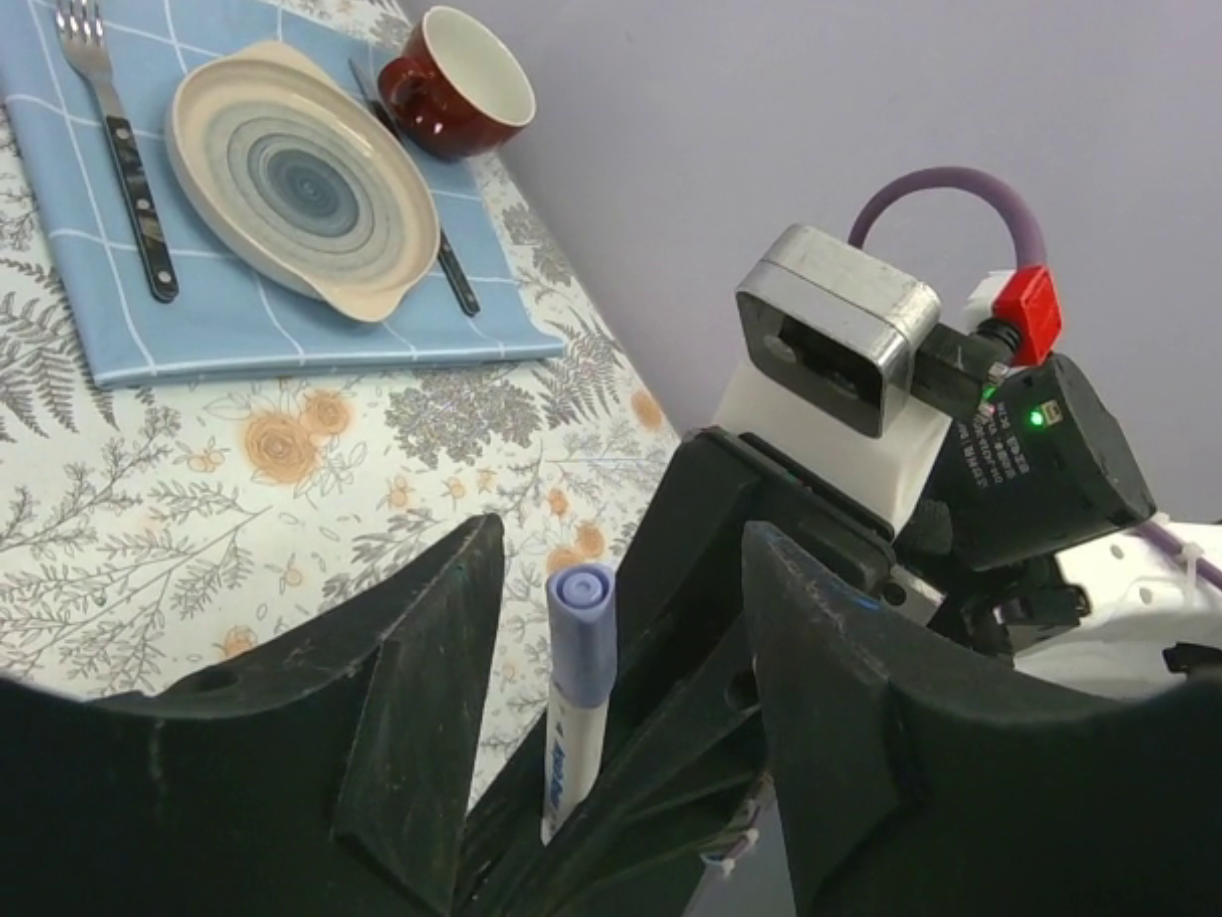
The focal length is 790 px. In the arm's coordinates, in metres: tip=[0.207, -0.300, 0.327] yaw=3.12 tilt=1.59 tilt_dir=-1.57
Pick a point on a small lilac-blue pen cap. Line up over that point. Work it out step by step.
Small lilac-blue pen cap: at (583, 590)
Spot straight below the gripper: (72, 839)
Gap right in the picture: about -0.008 m, ignoring height (the point only appears right of the landing spot because of the viewpoint)
Gap up in the picture: about -0.015 m, ignoring height (the point only appears above the landing spot because of the viewpoint)
Picture right, in the arm's axes = (cos(yaw), sin(yaw)) = (cos(3.12), sin(3.12)) = (-1.000, 0.022)
Picture up, in the arm's axes = (-sin(yaw), cos(yaw)) = (-0.022, -1.000)
Move = gap right * picture right + gap up * picture up = -0.008 * (-1.000, 0.022) + (-0.015) * (-0.022, -1.000) = (0.008, 0.015) m
New position = tip + move = (0.207, -0.300) + (0.008, 0.015) = (0.215, -0.285) m
Distance to move = sqrt(0.008^2 + 0.015^2) = 0.017 m
Already lined up (within 0.02 m)? 0.017 < 0.02, so yes
